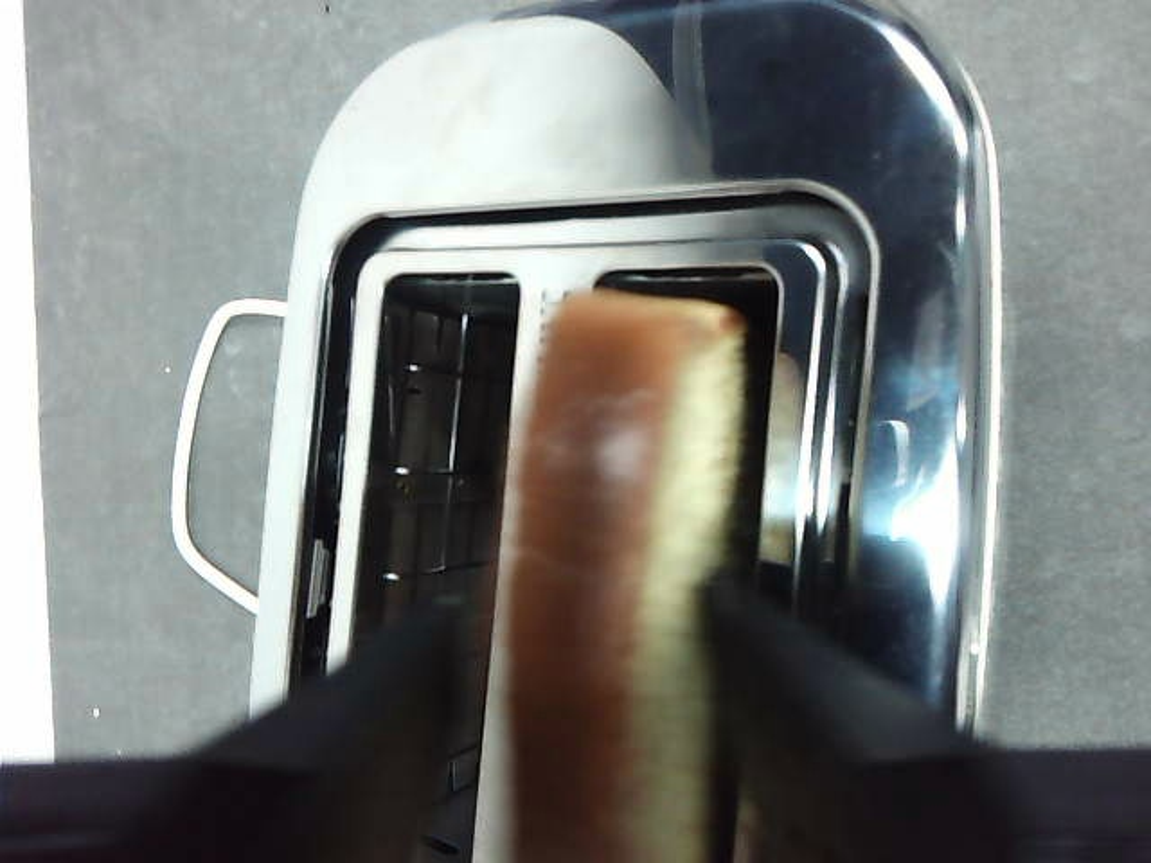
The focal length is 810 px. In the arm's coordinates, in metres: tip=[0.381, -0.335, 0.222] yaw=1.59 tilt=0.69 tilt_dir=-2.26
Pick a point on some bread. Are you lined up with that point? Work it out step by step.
Bread: pixel (621, 540)
Where the gripper would land if it went straight down: (588, 597)
Offset right in the picture: about 0.005 m
Offset up in the picture: about 0.009 m
Picture right, in the arm's axes = (cos(yaw), sin(yaw)) = (cos(1.59), sin(1.59)) = (-0.019, 1.000)
Picture up, in the arm's axes = (-sin(yaw), cos(yaw)) = (-1.000, -0.019)
Move = offset right * picture right + offset up * picture up = 0.005 * (-0.019, 1.000) + 0.009 * (-1.000, -0.019) = (-0.009, 0.005) m
Target = tip + move = (0.381, -0.335) + (-0.009, 0.005) = (0.372, -0.330) m
Length of the move = sqrt((-0.009)^2 + 0.005^2) = 0.010 m
Lined up (within 0.02 m)? 0.010 < 0.02, so yes
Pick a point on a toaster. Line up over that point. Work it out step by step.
Toaster: pixel (934, 360)
Where the gripper would land if it went straight down: (588, 597)
Offset right in the picture: about 0.049 m
Offset up in the picture: about 0.037 m
Picture right, in the arm's axes = (cos(yaw), sin(yaw)) = (cos(1.59), sin(1.59)) = (-0.019, 1.000)
Picture up, in the arm's axes = (-sin(yaw), cos(yaw)) = (-1.000, -0.019)
Move = offset right * picture right + offset up * picture up = 0.049 * (-0.019, 1.000) + 0.037 * (-1.000, -0.019) = (-0.038, 0.048) m
Target = tip + move = (0.381, -0.335) + (-0.038, 0.048) = (0.343, -0.287) m
Length of the move = sqrt((-0.038)^2 + 0.048^2) = 0.061 m
Lined up already (within 0.02 m)? 0.061 >= 0.02, so no
